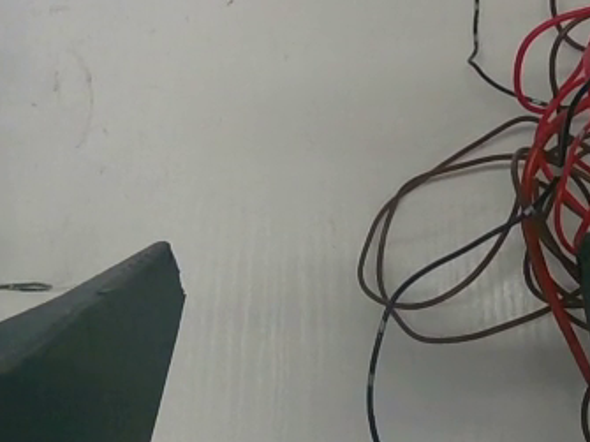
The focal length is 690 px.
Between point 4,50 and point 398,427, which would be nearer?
point 398,427

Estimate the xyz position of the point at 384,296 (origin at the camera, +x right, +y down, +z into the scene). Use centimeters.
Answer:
(3.1, 2.5, 23.3)

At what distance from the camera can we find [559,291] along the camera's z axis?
0.200m

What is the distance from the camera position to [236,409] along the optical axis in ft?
0.819

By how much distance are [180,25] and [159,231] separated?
0.084 meters

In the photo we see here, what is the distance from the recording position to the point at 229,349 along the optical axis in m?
0.254

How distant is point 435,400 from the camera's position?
22.2 cm

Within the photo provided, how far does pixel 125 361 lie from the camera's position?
12.3 cm

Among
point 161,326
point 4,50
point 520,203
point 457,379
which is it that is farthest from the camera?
point 4,50

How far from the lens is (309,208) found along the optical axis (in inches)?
9.80

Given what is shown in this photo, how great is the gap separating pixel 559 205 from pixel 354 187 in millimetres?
71

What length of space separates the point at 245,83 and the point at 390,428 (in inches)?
5.38

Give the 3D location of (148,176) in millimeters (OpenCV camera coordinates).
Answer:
(-56, -18, 278)

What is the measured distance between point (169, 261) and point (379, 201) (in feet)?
0.355

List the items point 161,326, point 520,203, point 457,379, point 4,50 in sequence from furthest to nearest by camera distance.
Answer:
point 4,50
point 457,379
point 520,203
point 161,326

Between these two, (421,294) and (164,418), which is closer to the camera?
(421,294)

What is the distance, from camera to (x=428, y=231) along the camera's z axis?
0.230m

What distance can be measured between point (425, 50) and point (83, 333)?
0.172m

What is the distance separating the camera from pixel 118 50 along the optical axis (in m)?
0.293

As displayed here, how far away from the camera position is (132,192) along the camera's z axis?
280 mm

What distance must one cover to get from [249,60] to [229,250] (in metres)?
0.074

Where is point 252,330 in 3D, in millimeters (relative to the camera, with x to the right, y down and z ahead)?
(-14, 38, 251)

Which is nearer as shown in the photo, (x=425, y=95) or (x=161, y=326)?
(x=161, y=326)
